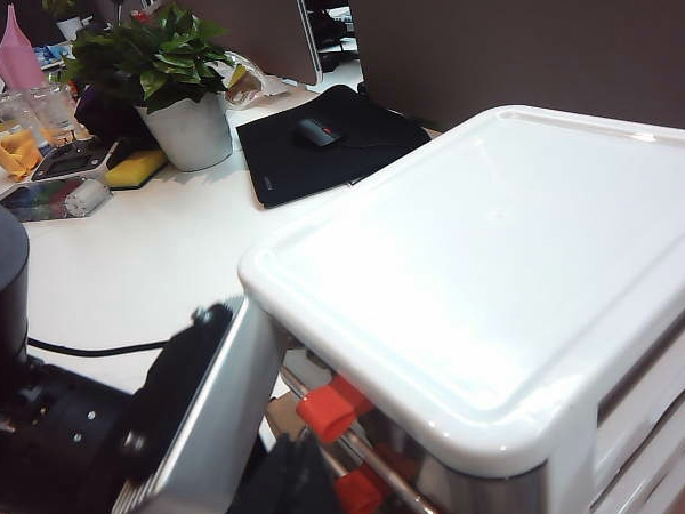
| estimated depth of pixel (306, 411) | 16.7 cm |
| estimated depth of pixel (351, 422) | 16.6 cm |
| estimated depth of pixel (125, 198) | 96.0 cm |
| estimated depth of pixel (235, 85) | 128.9 cm |
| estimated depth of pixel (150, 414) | 14.7 cm |
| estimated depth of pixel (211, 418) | 15.1 cm |
